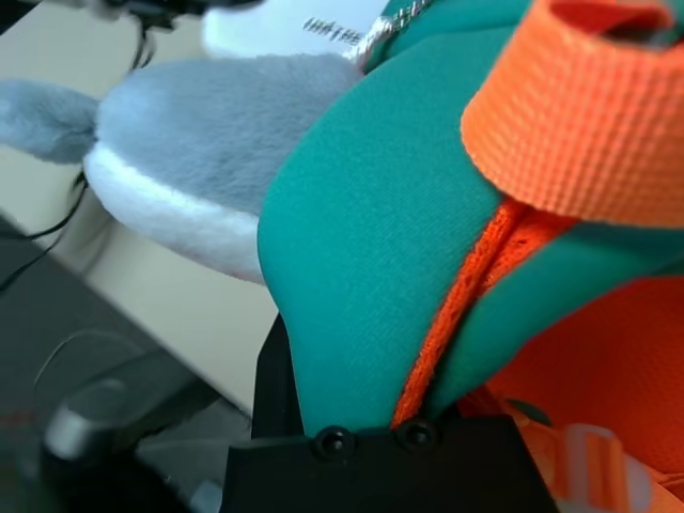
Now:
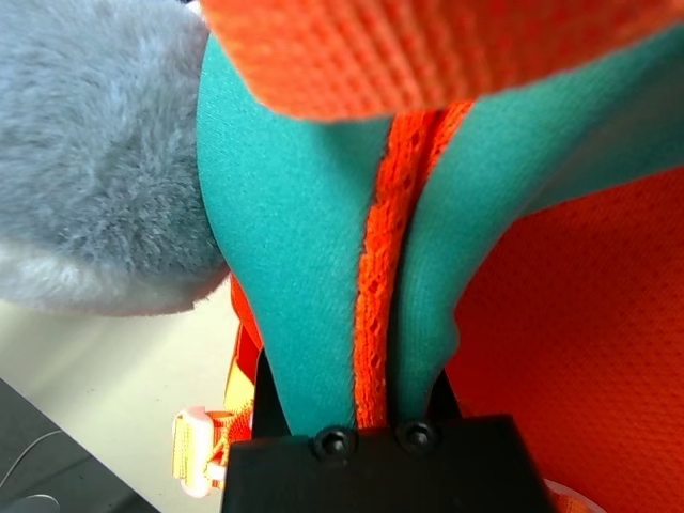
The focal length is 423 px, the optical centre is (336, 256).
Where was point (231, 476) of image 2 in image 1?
on the gripper
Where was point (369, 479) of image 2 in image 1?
on the gripper
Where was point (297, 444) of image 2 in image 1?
on the gripper
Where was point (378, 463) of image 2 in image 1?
on the gripper
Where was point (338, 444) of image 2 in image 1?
on the gripper
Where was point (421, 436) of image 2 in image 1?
on the gripper
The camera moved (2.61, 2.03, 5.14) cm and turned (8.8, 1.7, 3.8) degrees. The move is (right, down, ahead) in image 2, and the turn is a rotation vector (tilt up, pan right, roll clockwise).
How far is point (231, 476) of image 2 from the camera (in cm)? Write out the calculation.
In image 1: it moves with the camera, so can't triangulate
Estimated depth: about 6.4 cm
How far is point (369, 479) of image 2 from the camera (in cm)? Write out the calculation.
In image 1: it moves with the camera, so can't triangulate
Estimated depth: about 6.2 cm
